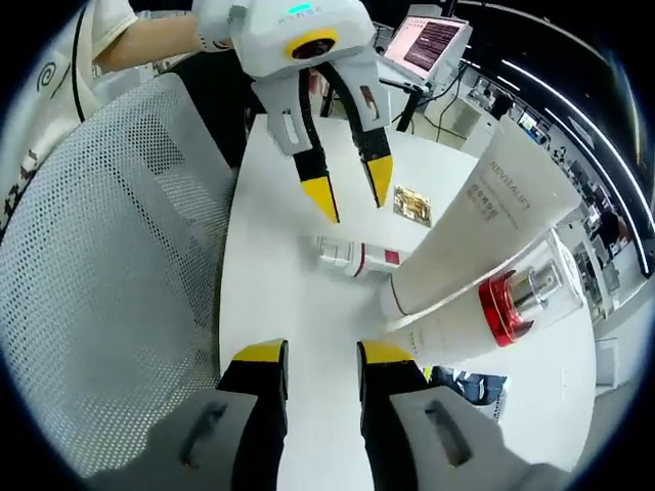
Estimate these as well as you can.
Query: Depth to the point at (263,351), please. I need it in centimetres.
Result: It's about 9.0 cm away.
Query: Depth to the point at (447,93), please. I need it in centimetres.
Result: It's about 223.1 cm away.
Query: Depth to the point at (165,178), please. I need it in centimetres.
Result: It's about 17.6 cm away.
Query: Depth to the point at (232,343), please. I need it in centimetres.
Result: It's about 15.6 cm away.
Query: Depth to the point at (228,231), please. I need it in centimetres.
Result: It's about 21.6 cm away.
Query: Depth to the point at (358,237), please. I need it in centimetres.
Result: It's about 24.5 cm away.
